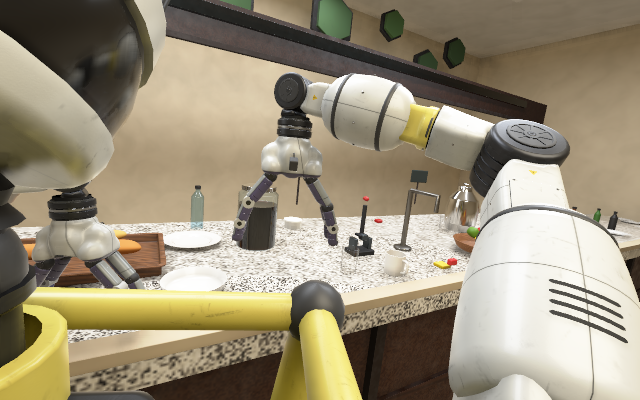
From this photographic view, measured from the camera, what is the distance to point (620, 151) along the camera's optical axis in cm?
430.4

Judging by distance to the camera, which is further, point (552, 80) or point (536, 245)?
point (552, 80)

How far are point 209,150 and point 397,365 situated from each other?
348.3cm

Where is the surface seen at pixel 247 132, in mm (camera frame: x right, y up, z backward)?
(-1003, 934, -4144)

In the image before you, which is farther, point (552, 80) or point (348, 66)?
point (552, 80)

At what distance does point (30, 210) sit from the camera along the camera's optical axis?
3.199 m

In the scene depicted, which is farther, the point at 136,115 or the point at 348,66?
the point at 136,115

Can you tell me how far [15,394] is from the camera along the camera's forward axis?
0.494ft

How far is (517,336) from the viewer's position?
25.1 cm

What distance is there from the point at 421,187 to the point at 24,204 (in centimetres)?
591.3

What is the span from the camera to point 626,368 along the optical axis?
22.5cm

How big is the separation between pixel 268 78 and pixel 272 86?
0.375ft

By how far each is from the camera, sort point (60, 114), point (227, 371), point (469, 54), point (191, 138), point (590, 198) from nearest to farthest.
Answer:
point (60, 114), point (227, 371), point (191, 138), point (590, 198), point (469, 54)

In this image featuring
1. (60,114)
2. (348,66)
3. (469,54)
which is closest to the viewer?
(60,114)

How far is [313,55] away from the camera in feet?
8.742

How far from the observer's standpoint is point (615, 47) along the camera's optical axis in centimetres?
435.3

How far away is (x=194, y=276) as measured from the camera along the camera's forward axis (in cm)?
104.8

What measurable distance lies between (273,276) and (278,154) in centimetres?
62.1

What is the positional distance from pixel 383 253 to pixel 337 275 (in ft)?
1.382

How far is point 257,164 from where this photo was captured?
4301 mm

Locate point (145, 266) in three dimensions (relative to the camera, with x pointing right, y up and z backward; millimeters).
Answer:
(-602, -229, -1033)

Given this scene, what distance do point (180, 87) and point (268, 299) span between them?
4.045m

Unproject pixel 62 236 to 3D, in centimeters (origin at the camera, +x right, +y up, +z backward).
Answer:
(-53.2, -7.5, -61.9)
